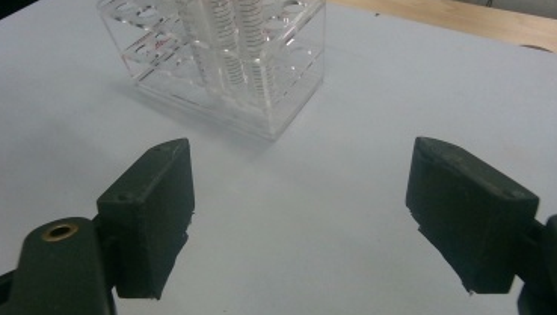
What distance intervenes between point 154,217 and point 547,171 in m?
0.246

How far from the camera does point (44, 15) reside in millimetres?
401

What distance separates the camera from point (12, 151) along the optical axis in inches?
10.16

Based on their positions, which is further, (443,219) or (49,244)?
(443,219)

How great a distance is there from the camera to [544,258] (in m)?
0.065

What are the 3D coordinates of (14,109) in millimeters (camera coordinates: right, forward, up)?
(-236, 291, 43)

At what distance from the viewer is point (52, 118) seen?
280mm

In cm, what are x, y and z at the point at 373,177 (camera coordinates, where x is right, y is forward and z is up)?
(6.4, 22.0, -1.3)

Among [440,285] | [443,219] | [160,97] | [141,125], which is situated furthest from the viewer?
[160,97]

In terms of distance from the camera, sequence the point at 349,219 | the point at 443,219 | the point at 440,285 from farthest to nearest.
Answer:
the point at 349,219 > the point at 440,285 > the point at 443,219

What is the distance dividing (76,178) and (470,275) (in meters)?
0.250

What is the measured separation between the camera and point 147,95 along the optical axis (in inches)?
11.46

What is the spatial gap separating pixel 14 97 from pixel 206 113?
189 millimetres

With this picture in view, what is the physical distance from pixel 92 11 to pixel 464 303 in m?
0.472

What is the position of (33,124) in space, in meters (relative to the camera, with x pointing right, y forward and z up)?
(-0.208, 0.277, 0.028)

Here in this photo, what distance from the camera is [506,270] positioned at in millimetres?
74

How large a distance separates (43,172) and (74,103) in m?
0.077

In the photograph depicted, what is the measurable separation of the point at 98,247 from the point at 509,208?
0.280 feet

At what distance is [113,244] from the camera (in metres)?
0.071

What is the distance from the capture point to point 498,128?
0.238m

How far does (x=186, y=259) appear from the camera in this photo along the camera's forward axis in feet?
0.632

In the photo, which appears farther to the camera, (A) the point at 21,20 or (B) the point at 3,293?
(A) the point at 21,20

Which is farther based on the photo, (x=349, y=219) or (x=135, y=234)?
(x=349, y=219)
